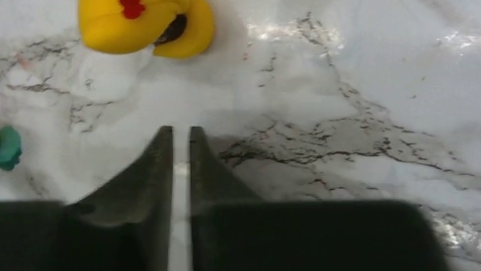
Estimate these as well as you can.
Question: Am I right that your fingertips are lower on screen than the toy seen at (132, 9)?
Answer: Yes

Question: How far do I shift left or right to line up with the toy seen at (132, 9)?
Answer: Left by 0.014 metres

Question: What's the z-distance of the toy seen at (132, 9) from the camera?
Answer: Approximately 0.119 metres

